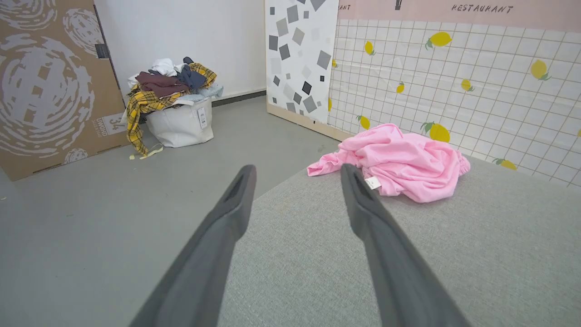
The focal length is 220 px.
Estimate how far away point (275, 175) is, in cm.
104.9
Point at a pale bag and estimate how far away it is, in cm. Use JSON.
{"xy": [174, 125], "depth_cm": 119.3}
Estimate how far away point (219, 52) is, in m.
1.640
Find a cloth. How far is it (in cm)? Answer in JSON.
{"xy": [164, 85], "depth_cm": 107.6}
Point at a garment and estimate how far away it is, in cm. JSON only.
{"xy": [416, 165], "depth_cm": 31.6}
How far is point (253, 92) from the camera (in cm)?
199.2
